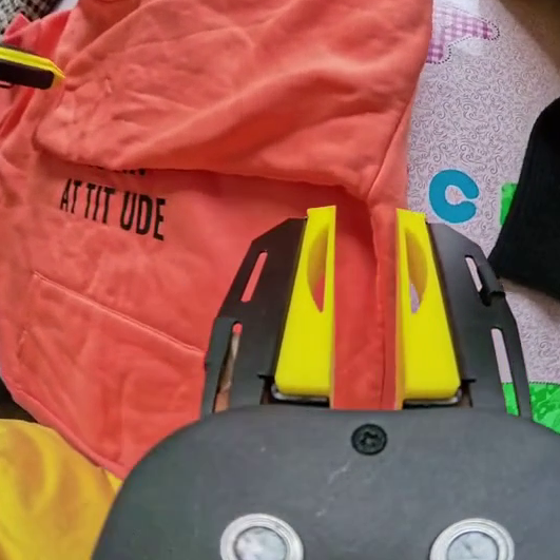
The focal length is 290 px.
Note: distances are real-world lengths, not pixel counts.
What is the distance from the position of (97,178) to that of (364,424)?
0.390 meters

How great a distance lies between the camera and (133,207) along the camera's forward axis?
0.312 metres

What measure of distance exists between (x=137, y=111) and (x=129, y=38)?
0.346 feet

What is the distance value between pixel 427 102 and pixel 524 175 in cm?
11.9

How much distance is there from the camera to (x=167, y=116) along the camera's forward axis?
10.35 inches

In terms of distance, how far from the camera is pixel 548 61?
16.4cm

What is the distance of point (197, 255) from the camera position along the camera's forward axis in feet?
0.953

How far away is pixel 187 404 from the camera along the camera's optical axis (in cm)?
31.2

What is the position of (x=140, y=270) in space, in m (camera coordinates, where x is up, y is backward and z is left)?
(0.004, -0.314, 0.152)

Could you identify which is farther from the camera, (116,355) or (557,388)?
(116,355)

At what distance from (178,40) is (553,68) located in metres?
0.426

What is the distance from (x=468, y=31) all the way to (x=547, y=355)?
0.362 m

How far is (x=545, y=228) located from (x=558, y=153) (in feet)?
0.254

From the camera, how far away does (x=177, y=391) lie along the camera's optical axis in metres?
0.315

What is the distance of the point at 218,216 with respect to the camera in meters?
0.278

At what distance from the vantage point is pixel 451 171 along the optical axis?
0.220 metres

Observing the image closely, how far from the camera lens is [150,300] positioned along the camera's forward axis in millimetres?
312

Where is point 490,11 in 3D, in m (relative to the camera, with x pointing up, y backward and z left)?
(0.297, -0.175, -0.223)

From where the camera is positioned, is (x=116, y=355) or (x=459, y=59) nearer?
(x=459, y=59)

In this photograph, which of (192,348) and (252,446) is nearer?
(252,446)

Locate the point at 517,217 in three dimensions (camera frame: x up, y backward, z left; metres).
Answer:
(0.046, -0.199, -0.208)
